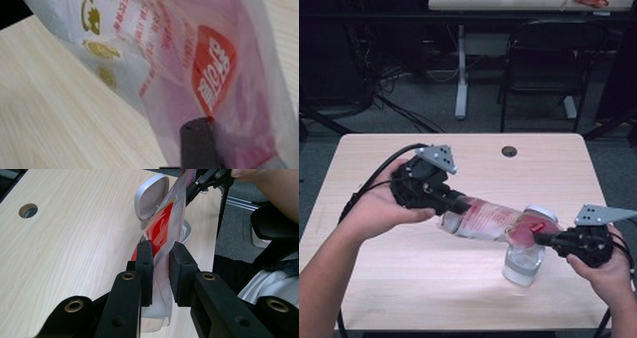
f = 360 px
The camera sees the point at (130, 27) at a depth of six inches.
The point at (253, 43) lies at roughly three inches from the camera.
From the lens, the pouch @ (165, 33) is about five inches away.
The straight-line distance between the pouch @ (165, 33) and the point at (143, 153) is nine inches.
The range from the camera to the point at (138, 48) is seven inches.
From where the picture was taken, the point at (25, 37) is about twenty-two inches away.
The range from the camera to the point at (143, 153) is thirteen inches.
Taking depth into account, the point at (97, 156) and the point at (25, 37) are twelve inches apart.
